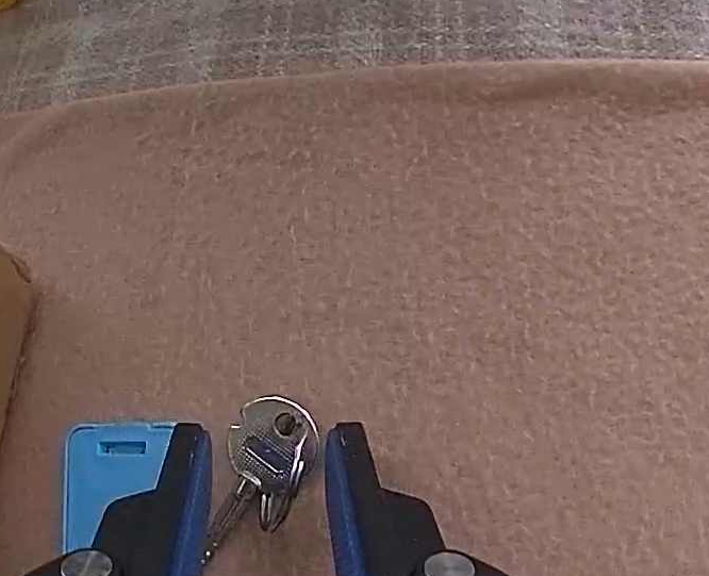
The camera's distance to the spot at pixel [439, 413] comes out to 13.2 centimeters.
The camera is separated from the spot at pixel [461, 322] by 13.7 centimeters.
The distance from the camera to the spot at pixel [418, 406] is 13.4 centimeters.
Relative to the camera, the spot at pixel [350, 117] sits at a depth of 15.6 centimeters.
